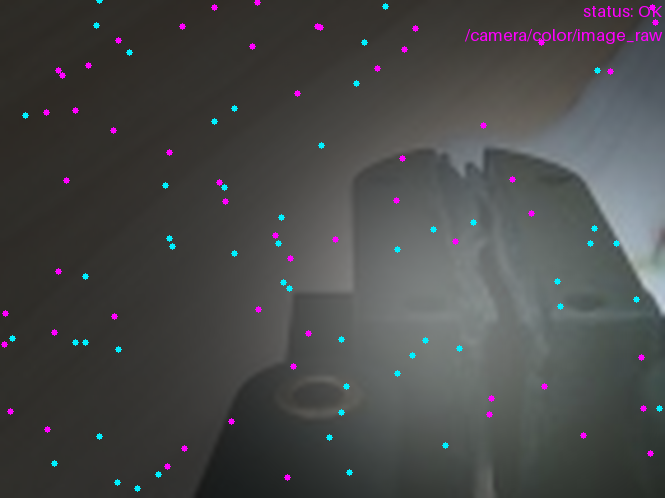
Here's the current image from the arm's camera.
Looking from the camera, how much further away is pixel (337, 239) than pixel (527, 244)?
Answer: 11.6 cm
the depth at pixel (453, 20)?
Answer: 24.6 cm
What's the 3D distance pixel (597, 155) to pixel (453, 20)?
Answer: 5.3 cm
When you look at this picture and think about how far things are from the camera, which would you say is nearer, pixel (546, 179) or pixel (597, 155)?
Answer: Pixel (546, 179)
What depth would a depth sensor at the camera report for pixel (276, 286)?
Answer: 20.6 cm
